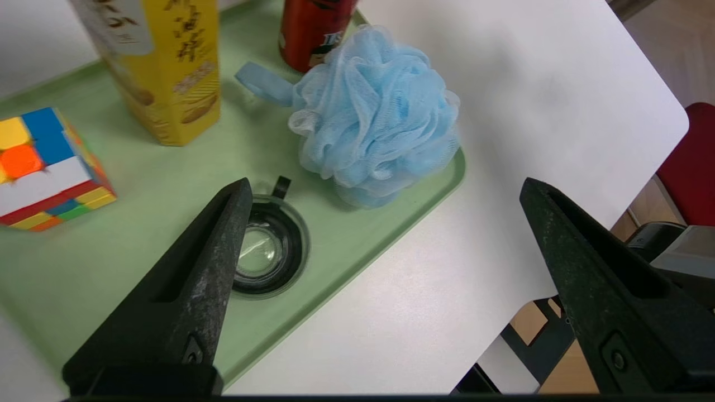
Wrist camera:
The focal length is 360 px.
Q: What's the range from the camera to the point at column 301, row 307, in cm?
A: 30.6 centimetres
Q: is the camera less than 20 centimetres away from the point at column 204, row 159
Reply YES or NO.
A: NO
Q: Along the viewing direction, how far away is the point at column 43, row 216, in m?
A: 0.238 metres
